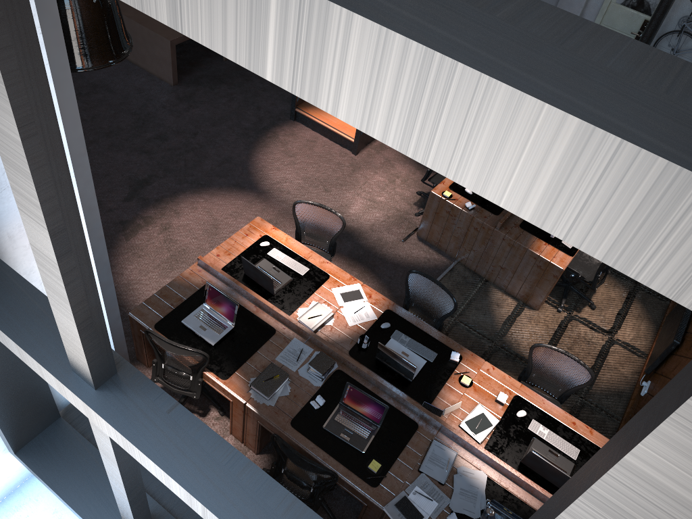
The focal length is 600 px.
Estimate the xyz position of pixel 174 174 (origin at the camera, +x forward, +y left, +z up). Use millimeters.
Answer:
(7677, 2203, 1095)

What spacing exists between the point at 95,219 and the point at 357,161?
6458 mm

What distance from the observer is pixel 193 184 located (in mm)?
7614

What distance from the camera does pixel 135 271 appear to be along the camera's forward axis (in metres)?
6.53

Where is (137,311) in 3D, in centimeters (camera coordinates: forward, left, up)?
(530, 184, -46)

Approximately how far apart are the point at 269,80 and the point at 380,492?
15.0ft

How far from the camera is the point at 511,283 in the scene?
7046mm

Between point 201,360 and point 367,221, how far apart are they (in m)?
3.26

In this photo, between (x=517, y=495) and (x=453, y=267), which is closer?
(x=517, y=495)

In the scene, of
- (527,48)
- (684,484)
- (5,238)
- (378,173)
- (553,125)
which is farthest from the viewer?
(378,173)

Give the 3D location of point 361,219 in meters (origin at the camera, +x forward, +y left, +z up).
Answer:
(7.63, -0.20, 0.51)

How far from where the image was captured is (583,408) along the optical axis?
621 cm

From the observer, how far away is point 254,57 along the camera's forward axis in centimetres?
34

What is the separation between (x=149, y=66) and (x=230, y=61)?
51.4 inches

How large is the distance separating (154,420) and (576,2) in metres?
11.7

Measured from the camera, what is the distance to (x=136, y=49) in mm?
9031

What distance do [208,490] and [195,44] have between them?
10.0 metres

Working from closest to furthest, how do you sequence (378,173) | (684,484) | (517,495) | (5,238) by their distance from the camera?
(684,484) → (5,238) → (517,495) → (378,173)

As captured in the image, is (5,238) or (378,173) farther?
(378,173)

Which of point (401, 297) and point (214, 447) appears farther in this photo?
point (401, 297)

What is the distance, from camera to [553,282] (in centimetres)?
667

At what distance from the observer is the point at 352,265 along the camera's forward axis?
7077mm

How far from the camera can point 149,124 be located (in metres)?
8.29
